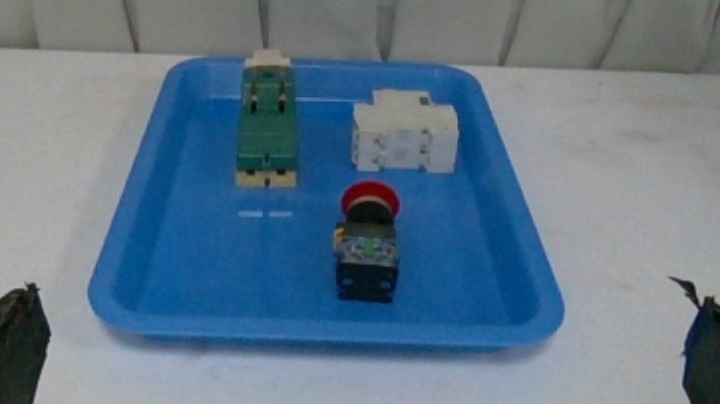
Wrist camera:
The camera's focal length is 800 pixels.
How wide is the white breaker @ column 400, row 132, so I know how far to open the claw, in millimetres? 76 millimetres
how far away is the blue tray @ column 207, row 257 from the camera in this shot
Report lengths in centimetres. 50.5 centimetres
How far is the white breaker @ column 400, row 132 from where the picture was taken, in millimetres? 576 millimetres
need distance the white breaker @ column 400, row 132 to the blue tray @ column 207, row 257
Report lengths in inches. 6.7 inches
